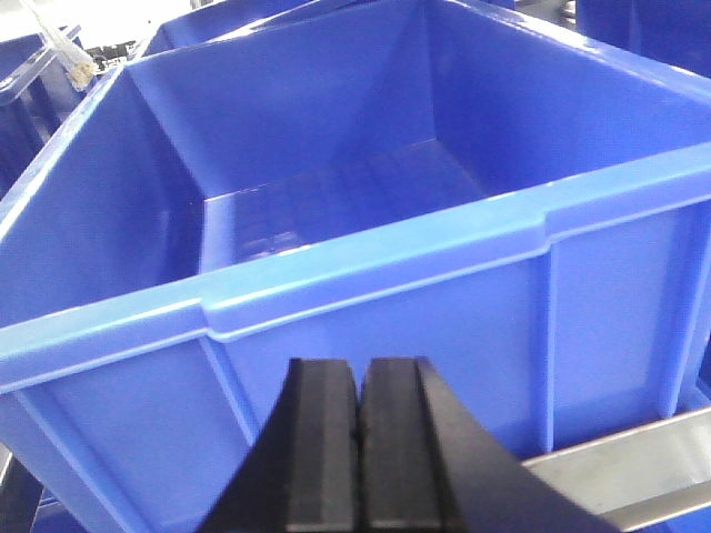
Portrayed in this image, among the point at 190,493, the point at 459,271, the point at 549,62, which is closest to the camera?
the point at 459,271

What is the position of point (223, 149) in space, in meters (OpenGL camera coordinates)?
(-0.149, 0.113, -0.627)

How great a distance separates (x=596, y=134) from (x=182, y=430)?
10.73 inches

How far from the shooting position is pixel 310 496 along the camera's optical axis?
0.238ft

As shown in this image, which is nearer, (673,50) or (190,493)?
(190,493)

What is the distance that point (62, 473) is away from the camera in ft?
0.737

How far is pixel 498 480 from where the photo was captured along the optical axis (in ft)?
0.242

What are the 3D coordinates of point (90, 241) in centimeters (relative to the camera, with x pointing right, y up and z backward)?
(-17.2, 0.5, -36.0)

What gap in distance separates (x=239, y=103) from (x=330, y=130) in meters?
0.106

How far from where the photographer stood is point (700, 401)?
290 mm

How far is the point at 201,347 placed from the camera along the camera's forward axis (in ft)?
0.655

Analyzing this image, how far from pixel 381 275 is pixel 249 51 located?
46.5cm

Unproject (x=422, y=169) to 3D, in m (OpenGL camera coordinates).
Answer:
(0.074, 0.087, -0.602)

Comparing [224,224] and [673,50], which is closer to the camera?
[673,50]

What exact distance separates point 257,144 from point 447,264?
18.85 inches

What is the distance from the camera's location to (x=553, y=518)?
0.066 metres

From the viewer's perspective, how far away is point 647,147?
11.12 inches

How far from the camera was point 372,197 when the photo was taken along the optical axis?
0.575 metres

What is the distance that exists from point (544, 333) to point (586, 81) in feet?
0.559

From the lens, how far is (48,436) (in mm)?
208

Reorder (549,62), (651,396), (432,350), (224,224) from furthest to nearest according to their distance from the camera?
1. (224,224)
2. (549,62)
3. (651,396)
4. (432,350)

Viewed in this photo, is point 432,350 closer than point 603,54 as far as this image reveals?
Yes

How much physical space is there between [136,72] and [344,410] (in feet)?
1.861
